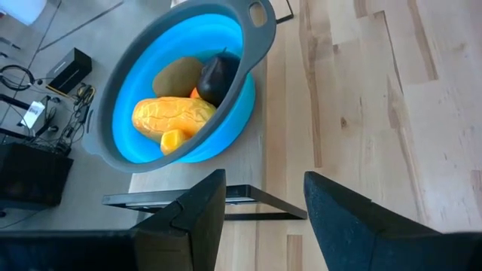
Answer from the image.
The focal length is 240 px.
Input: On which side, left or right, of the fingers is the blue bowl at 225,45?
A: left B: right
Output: A
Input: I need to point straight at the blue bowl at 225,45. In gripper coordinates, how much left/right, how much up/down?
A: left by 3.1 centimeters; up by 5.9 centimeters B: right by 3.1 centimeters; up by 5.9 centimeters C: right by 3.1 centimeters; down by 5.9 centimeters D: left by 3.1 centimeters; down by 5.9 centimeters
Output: A
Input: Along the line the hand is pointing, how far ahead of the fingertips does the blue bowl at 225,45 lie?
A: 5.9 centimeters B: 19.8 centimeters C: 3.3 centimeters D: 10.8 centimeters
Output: B
